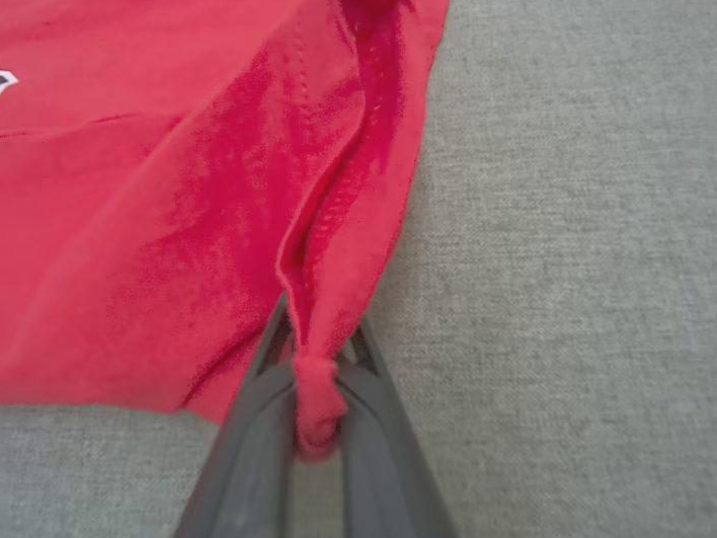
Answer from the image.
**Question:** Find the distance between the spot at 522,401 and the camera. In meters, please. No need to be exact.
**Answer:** Roughly 0.11 m.

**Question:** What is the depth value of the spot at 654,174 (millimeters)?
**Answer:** Roughly 131 mm.

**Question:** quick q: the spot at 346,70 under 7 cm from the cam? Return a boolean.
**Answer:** False

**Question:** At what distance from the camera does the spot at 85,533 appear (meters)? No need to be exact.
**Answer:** Roughly 0.10 m.

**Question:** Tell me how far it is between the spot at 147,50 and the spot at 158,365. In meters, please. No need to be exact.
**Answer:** Roughly 0.11 m.

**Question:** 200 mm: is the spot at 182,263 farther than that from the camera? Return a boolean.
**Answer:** False

